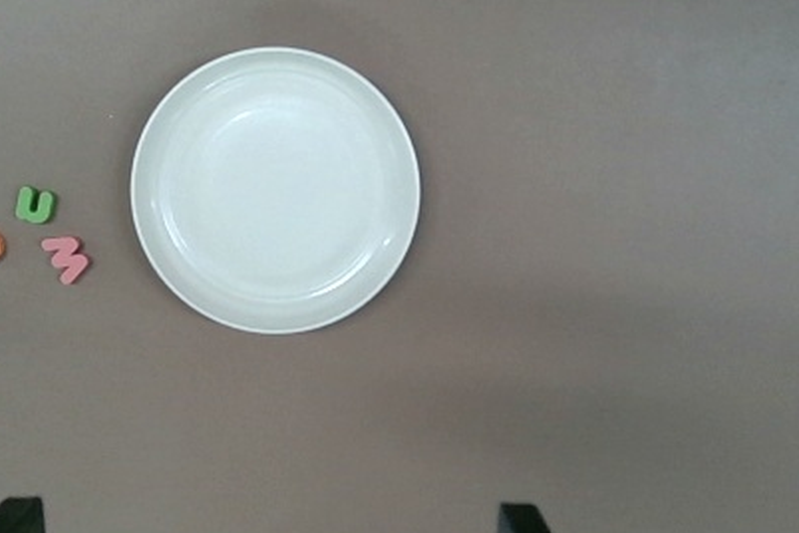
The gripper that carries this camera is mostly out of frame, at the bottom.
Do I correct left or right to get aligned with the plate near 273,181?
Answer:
left
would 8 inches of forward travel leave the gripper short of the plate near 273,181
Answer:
yes
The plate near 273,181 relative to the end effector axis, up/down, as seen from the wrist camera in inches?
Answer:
up: 2.2 inches
